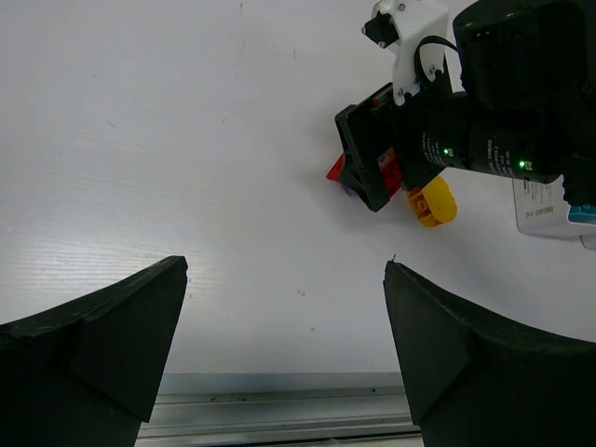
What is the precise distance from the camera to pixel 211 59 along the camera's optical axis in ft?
1.397

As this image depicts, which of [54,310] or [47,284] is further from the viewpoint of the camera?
[47,284]

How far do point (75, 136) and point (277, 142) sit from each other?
0.209 metres

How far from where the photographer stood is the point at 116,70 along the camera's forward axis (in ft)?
1.281

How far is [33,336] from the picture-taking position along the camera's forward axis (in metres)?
0.067

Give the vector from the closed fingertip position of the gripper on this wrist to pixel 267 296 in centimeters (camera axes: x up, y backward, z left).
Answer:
(-5.7, -23.7, 2.6)

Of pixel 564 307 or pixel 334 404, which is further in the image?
pixel 564 307

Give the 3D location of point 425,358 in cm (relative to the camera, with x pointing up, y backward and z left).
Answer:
(-3.7, -10.2, -3.6)

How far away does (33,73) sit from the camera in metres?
0.365

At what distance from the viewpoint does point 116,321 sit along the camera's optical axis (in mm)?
94

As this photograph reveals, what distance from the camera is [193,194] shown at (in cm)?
38.6

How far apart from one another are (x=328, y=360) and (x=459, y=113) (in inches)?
10.74

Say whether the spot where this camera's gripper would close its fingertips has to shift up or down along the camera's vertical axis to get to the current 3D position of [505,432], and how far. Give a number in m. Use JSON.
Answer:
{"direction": "down", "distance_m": 0.022}

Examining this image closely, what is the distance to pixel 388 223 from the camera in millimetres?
447

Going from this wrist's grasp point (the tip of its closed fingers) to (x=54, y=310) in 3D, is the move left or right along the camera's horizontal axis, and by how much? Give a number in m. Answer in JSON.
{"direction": "left", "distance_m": 0.054}

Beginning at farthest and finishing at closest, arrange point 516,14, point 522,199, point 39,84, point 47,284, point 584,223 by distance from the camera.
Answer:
1. point 522,199
2. point 584,223
3. point 39,84
4. point 47,284
5. point 516,14

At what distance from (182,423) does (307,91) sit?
391 millimetres

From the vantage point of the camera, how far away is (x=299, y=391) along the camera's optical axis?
0.381 metres

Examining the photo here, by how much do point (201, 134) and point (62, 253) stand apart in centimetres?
18.2

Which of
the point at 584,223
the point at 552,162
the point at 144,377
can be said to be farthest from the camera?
the point at 584,223

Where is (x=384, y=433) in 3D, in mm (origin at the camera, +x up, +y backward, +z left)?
(-227, -398, -95)

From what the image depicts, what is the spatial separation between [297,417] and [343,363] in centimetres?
7.2

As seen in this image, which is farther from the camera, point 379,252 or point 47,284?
point 379,252

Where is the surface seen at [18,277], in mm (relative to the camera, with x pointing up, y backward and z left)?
(-46, -326, 252)

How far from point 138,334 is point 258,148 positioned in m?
0.335

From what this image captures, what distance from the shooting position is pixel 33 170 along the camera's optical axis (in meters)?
0.347

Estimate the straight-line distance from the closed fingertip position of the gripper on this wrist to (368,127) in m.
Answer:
0.193
